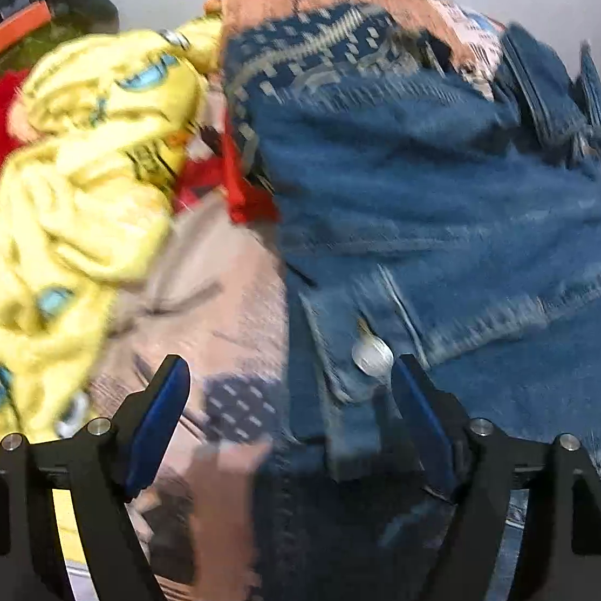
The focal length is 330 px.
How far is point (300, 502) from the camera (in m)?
0.14
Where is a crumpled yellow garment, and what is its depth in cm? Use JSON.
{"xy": [84, 185], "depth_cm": 23.4}
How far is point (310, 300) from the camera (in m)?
0.17
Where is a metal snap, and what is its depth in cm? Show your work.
Pixel: (372, 352)
Edge pixels: (364, 374), (383, 342)
Span in the image = sqrt((383 - 364)^2 + (374 - 342)^2) = 37 px
Actual span: about 1.7 cm
Distance = focal length * actual span / span in the image = 330 * 1.7 / 37 = 15.2 cm
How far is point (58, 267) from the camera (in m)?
0.20
